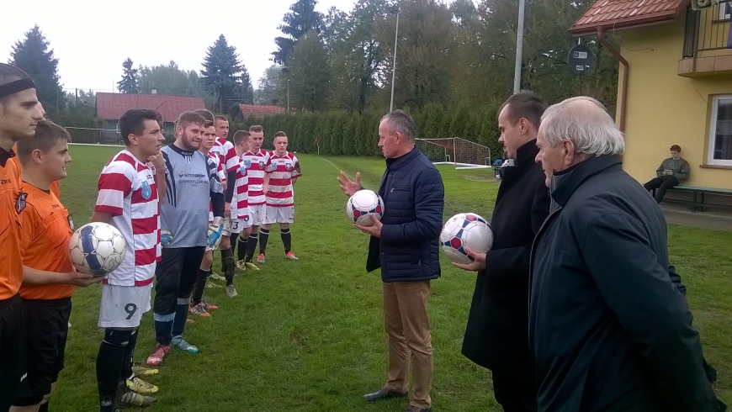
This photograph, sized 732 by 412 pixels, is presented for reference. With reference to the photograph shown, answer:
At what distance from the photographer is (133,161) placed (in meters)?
4.12

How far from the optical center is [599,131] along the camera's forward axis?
2.20 metres

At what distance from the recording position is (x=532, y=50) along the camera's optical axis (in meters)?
38.3

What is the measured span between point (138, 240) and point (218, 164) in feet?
10.3

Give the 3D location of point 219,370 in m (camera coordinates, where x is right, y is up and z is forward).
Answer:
(-1.34, -1.50, 5.09)

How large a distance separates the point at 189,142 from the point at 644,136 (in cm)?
1394

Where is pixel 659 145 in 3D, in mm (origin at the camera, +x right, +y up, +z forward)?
(7953, 1655, 15172)

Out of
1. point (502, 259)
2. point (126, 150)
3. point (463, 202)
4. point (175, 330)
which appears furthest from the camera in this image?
point (463, 202)

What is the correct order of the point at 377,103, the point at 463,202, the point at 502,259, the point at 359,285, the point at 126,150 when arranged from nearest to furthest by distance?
the point at 502,259 < the point at 126,150 < the point at 359,285 < the point at 463,202 < the point at 377,103

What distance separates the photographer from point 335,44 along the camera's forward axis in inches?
2511

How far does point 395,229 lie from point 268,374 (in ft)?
6.48

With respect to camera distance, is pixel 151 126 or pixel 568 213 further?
pixel 151 126

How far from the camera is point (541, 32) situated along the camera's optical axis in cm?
3762

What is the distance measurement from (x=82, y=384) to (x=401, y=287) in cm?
288

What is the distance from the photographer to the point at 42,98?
162ft

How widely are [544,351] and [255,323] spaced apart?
15.3 feet

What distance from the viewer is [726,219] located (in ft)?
42.5

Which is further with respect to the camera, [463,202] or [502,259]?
[463,202]

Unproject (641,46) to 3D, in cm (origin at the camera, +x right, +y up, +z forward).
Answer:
(759, 439, 1541)

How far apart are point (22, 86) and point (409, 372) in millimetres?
3520

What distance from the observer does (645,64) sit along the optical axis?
1530 centimetres

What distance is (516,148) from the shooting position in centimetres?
319

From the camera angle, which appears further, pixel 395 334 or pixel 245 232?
pixel 245 232
